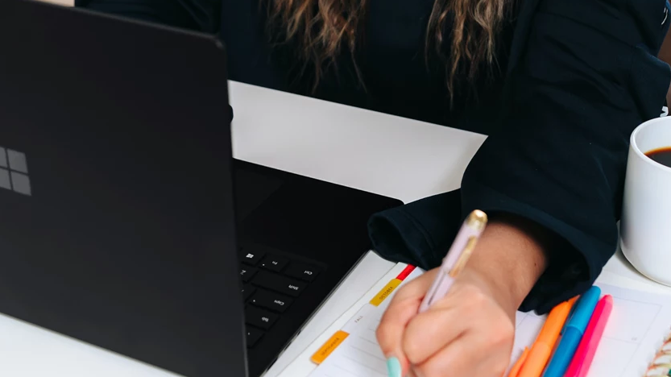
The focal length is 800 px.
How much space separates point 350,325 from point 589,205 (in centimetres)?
21

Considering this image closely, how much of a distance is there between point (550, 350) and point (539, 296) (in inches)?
2.1

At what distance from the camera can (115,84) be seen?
420mm

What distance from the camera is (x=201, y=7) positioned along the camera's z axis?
104 centimetres

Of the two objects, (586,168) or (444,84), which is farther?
(444,84)

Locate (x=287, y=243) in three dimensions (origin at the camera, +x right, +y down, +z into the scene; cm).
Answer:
(-4, 4, 66)

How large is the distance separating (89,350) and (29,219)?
0.37ft

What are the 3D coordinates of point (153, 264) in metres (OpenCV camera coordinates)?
(-0.11, 0.05, 0.47)

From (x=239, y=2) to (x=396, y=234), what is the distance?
519mm

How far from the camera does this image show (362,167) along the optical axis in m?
0.79

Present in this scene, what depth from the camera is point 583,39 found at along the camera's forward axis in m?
0.72

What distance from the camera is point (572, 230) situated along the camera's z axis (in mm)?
604

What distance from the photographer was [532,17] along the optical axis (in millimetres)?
819

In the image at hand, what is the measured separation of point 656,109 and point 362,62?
0.41 metres

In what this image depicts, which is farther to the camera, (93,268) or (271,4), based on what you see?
(271,4)

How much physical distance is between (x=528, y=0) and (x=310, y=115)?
26cm

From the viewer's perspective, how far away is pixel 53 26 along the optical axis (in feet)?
1.38

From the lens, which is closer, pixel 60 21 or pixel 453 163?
pixel 60 21

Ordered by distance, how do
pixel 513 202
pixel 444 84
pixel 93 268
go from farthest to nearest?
pixel 444 84, pixel 513 202, pixel 93 268

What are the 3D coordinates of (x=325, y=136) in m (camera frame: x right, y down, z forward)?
(-0.01, -0.06, 0.85)

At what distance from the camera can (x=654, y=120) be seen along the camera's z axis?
2.13 ft

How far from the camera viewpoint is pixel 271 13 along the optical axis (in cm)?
105

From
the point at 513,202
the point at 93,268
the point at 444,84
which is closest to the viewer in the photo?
the point at 93,268
